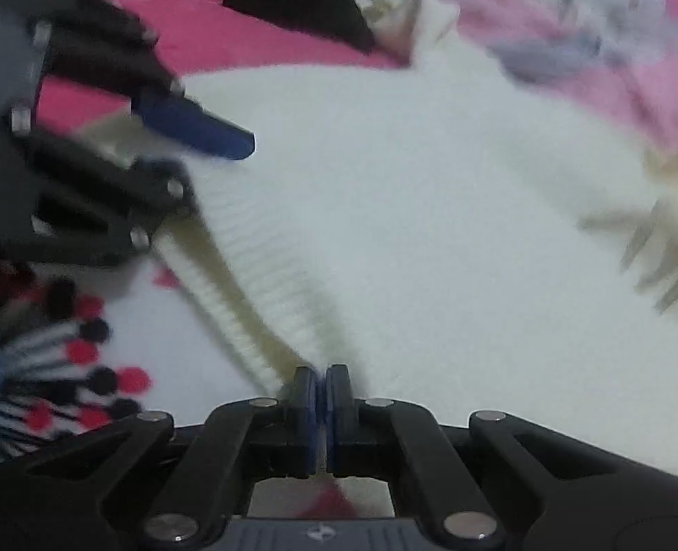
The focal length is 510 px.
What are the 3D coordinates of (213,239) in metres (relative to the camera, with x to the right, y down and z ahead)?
(-0.048, -0.014, 0.194)

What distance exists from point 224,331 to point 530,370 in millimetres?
135

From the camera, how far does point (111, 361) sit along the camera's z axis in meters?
0.157

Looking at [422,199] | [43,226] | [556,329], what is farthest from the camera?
[422,199]

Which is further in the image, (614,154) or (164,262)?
(614,154)

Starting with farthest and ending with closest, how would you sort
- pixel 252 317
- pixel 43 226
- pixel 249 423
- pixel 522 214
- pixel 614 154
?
pixel 614 154
pixel 522 214
pixel 252 317
pixel 43 226
pixel 249 423

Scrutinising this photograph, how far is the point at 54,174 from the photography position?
0.151 meters

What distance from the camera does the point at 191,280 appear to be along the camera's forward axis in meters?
0.185

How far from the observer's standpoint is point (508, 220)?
30.8 centimetres

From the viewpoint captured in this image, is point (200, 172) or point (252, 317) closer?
point (252, 317)

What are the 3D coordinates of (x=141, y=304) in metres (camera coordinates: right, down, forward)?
(-0.070, 0.011, 0.174)

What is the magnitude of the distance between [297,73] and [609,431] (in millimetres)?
284

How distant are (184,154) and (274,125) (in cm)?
7.7

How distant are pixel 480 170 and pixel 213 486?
0.315m

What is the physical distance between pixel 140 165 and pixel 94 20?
66mm

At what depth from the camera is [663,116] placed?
0.544m

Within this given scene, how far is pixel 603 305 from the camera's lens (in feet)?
0.927

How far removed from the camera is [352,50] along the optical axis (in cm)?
48.6

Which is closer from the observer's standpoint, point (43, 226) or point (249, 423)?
point (249, 423)

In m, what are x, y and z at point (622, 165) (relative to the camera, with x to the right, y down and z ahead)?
(0.284, -0.108, 0.452)

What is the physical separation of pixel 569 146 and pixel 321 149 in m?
0.252

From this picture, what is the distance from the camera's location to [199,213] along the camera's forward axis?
0.197 m

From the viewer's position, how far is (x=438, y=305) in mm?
227
